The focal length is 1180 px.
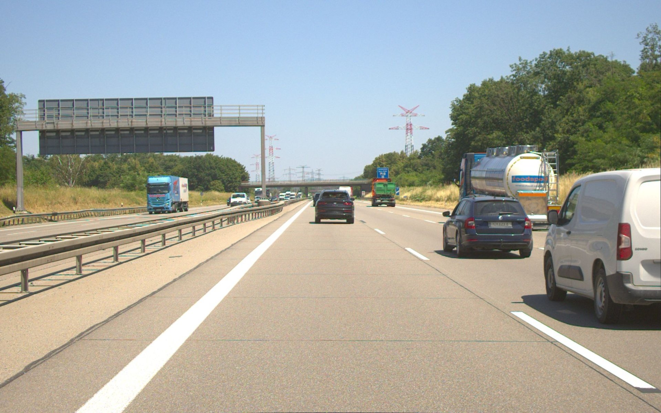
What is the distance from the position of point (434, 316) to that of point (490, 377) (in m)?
4.82

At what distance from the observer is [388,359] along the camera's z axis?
1086cm

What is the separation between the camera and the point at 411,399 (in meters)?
8.80

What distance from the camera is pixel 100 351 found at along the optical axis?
1136cm

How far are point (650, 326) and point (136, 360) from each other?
5.24m

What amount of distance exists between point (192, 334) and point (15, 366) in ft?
9.12

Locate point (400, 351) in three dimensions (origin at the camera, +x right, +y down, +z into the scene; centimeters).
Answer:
(70, 144, 1149)

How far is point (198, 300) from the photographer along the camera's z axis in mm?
16708

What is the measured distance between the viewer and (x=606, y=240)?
13.8 meters

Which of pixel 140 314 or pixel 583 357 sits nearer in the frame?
pixel 583 357

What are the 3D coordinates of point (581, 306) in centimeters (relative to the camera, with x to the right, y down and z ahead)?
(326, 133, 1517)

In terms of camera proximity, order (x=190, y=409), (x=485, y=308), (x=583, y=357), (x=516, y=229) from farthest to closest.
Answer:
(x=516, y=229)
(x=485, y=308)
(x=583, y=357)
(x=190, y=409)

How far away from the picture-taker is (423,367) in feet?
34.4

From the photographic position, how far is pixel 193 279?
20.7 m

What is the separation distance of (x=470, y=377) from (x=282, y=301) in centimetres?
701

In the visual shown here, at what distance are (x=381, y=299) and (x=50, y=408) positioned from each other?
9.13 meters

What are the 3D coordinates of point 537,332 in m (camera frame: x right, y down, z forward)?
(2.33, 1.45, 13.13)

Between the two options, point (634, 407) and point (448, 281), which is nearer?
point (634, 407)

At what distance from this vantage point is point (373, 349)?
11.6 meters

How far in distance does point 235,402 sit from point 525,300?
9156mm

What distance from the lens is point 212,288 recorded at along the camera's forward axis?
19.0 meters

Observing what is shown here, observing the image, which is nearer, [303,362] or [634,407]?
[634,407]

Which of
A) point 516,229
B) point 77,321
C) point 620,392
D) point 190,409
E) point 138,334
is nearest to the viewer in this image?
point 190,409
